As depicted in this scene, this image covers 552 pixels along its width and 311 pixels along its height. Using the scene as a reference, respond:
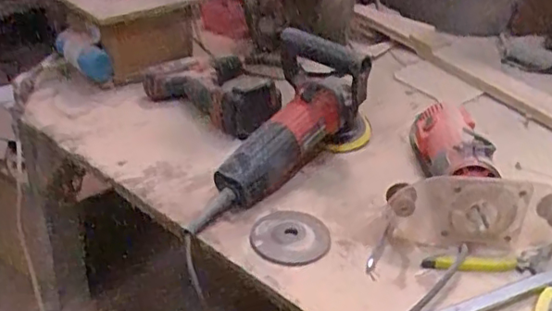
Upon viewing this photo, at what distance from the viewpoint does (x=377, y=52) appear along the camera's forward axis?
3.573 ft

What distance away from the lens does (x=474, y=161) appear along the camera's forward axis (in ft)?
2.200

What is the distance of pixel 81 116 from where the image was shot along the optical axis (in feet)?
2.965

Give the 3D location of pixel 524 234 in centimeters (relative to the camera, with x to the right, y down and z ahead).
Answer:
(27.2, 8.7, 64.3)

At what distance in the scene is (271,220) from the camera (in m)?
0.665

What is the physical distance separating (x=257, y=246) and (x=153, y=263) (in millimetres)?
689

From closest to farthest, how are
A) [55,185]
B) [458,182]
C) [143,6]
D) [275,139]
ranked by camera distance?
[458,182], [275,139], [143,6], [55,185]

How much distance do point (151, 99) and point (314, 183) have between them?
328 mm

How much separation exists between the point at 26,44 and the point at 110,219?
0.631m

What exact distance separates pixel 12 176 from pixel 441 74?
0.972 m

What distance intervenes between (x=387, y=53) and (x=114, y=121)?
20.65 inches

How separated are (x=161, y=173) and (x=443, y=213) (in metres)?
0.350

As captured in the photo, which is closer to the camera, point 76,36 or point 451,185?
point 451,185

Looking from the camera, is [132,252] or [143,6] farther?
[132,252]

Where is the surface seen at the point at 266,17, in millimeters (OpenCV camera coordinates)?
(-17, -247, 1047)

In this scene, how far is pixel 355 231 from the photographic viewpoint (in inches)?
26.41

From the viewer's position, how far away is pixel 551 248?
25.26 inches

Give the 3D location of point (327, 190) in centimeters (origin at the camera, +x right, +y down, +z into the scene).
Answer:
(6.5, 4.4, 74.2)

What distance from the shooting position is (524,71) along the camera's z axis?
3.478ft

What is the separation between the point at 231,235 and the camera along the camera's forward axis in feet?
2.139

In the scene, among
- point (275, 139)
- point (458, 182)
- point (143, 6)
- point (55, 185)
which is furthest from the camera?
point (55, 185)

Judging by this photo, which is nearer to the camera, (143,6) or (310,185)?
(310,185)

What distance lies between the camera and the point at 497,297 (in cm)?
57.5
